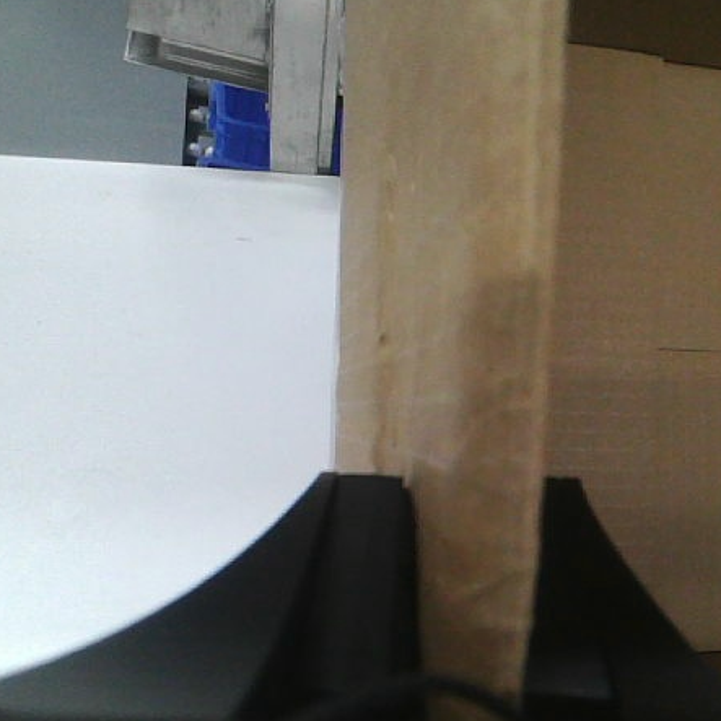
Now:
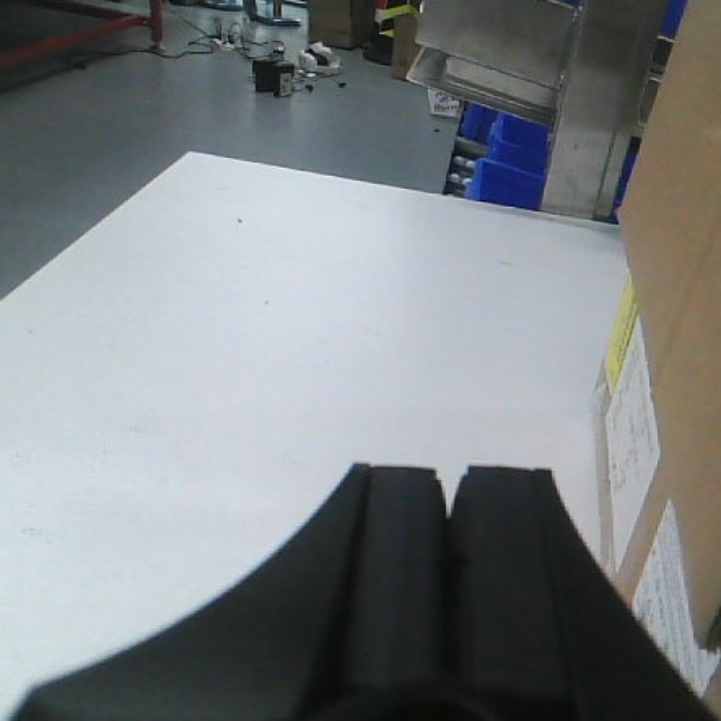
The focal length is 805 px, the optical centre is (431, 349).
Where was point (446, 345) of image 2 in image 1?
[199, 339]
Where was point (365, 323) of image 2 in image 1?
[129, 328]
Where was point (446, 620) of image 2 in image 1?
on the gripper
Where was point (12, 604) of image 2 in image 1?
out of view
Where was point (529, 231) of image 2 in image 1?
[264, 200]
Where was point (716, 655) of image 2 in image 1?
hidden
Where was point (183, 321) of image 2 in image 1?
out of view
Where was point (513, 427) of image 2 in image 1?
[255, 405]
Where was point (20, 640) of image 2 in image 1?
out of view
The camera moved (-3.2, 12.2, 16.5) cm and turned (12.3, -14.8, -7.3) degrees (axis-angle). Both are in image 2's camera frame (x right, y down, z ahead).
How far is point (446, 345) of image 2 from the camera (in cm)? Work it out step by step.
Same point in image 1: (199, 339)
Lens distortion: small
Corrected for the turn = (199, 339) rotated by (-12.3, 14.8, 7.3) degrees = (403, 496)
Disparity in y = 496 - 345 = 151 px
Pixels from centre = 496 - 349 = 147 px
Depth = (focal length · move down - pixels from centre · move ahead) / disparity = (805 · 12.2 - 147 · 16.5) / 151 = (9821 - 2425.5) / 151 = 7395.5 / 151 = 49.0 cm
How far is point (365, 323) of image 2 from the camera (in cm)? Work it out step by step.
Same point in image 1: (129, 328)
Lens distortion: small
Corrected for the turn = (129, 328) rotated by (-12.3, 14.8, 7.3) degrees = (342, 475)
Disparity in y = 475 - 323 = 152 px
Pixels from centre = 475 - 349 = 126 px
Depth = (focal length · move down - pixels from centre · move ahead) / disparity = (805 · 12.2 - 126 · 16.5) / 152 = (9821 - 2079) / 152 = 7742 / 152 = 50.9 cm
